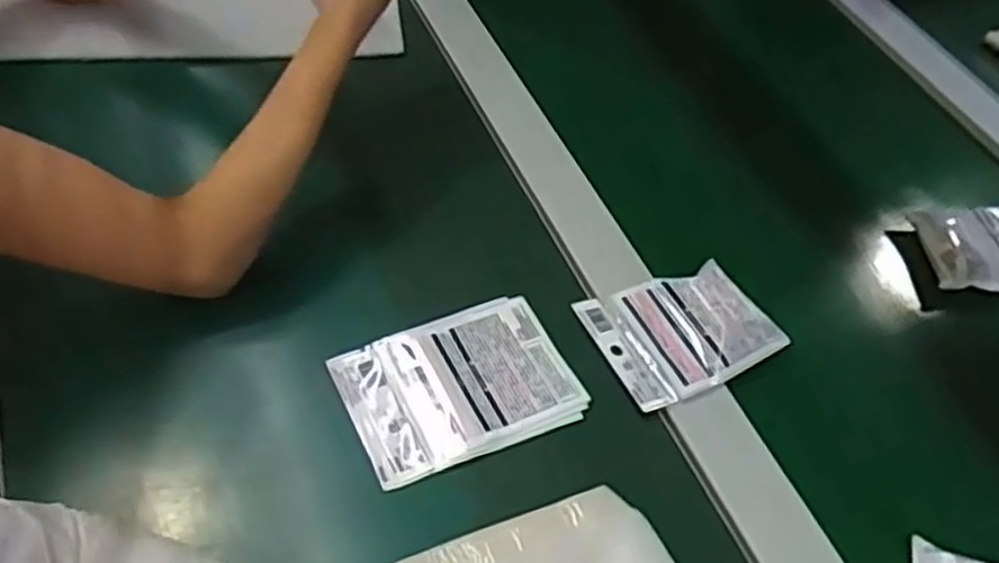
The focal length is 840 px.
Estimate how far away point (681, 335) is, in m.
0.596
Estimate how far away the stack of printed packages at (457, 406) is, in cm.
57.0
